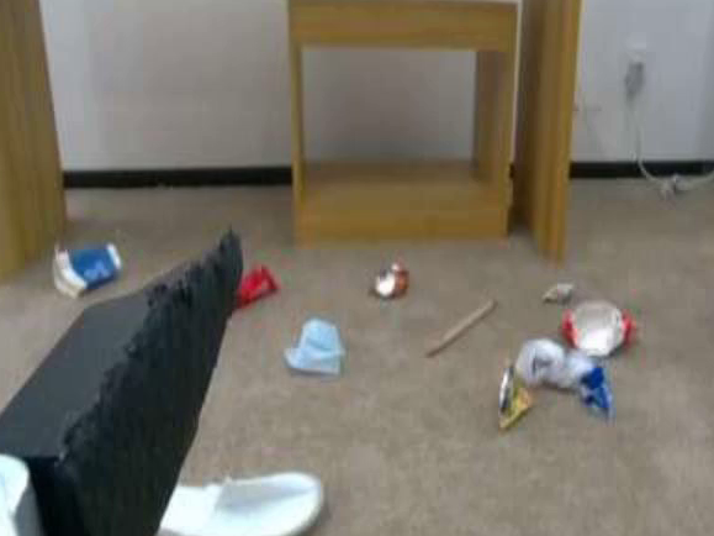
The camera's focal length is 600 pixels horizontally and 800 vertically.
### Depth of the spot at (428, 27) from the viewer?
About 149 cm

### Which is nearest the camera out of the spot at (361, 368) and the spot at (472, 298)?
The spot at (361, 368)

### Next: depth of the spot at (424, 113) minus depth of the spot at (524, 179).
About 36 cm

### What depth would a depth sensor at the camera report for the spot at (144, 122)?
About 200 cm

